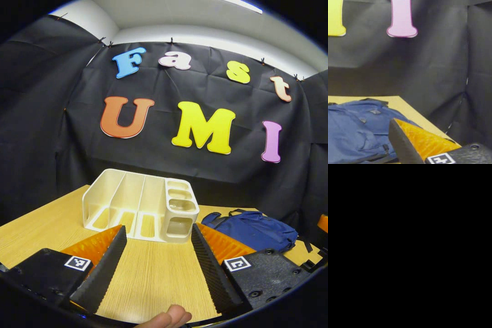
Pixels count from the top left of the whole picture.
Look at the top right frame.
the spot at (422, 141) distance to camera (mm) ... 117
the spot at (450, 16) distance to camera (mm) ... 870
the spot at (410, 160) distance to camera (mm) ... 99
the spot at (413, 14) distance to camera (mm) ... 805
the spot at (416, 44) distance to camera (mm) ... 871
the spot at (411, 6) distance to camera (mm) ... 789
